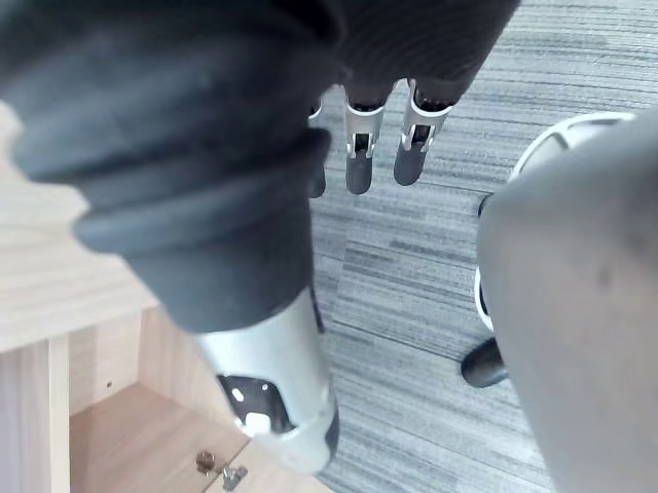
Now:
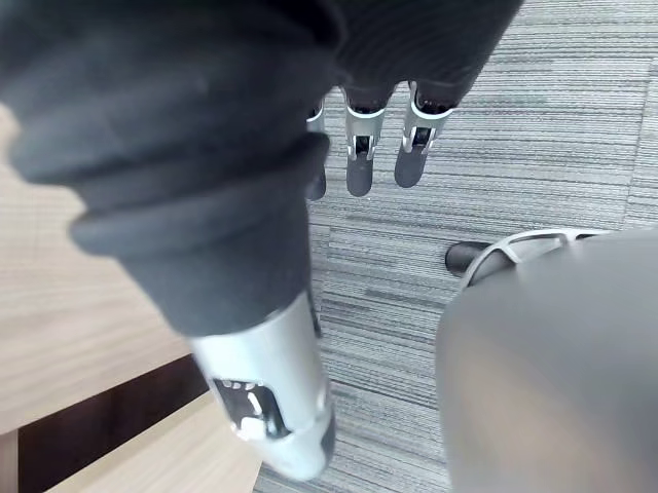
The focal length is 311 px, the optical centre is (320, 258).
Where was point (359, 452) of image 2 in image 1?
[372, 394]
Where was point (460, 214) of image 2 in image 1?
[499, 164]
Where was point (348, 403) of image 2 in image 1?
[364, 348]
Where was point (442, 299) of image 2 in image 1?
[470, 253]
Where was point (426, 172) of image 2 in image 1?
[466, 118]
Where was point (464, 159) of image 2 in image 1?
[509, 104]
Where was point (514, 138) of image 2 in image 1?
[567, 82]
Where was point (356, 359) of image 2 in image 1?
[376, 308]
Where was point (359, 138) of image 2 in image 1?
on the gripper
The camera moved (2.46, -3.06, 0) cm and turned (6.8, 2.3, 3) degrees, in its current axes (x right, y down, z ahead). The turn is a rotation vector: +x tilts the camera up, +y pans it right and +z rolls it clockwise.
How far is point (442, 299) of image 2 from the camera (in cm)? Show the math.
In image 1: (470, 253)
Lens distortion: small
Corrected for the turn = (470, 253) rotated by (-6.8, -2.3, -3) degrees = (456, 282)
Parallax in y = 282 - 299 = -17 px
Pixels from centre = 282 - 258 = 24 px
Depth = (focal length · move down - pixels from centre · move ahead) / parallax = (311 · (-3.06) - 24 · 0) / (-17) = (-951.66 - 0) / (-17) = -951.66 / (-17) = 56.0 cm
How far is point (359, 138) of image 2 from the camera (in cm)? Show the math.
In image 1: it moves with the camera, so can't triangulate
Depth ≈ 15.8 cm
